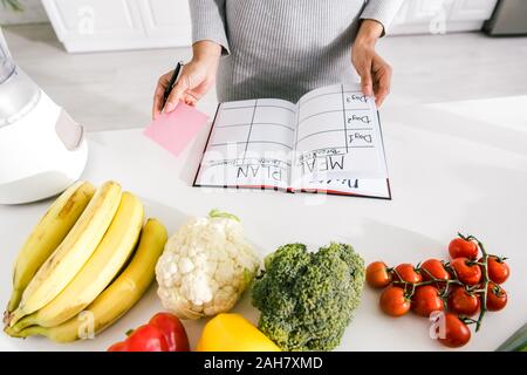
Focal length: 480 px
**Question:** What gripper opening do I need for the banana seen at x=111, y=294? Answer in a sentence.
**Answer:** A grasp on the banana seen at x=111, y=294 requires a jaw opening of about 37 mm.

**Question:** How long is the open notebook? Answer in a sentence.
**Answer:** The object referred to as the open notebook is roughly 276 mm long.

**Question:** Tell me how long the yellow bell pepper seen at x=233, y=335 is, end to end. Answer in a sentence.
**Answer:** Taking its longest dimension, the yellow bell pepper seen at x=233, y=335 measures about 87 mm.

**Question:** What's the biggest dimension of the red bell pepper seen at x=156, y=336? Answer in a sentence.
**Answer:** The object referred to as the red bell pepper seen at x=156, y=336 is roughly 87 mm long.

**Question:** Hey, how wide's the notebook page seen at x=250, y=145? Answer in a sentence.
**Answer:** Side to side, the width of the notebook page seen at x=250, y=145 is about 171 mm.

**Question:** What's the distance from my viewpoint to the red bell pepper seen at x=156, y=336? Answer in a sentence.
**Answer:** The red bell pepper seen at x=156, y=336 has a depth from the camera of 533 mm.

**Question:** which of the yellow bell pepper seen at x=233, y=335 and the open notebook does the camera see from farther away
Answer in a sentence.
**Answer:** Of the yellow bell pepper seen at x=233, y=335 and the open notebook, the more distant from the viewpoint is the open notebook.

